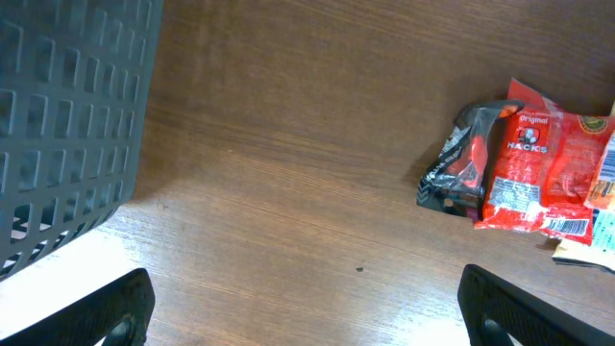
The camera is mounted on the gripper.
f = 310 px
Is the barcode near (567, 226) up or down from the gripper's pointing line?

down

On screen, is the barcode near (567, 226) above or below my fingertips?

above

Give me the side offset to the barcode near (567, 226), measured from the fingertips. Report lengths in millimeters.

268 right

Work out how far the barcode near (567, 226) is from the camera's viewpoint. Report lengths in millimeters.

320

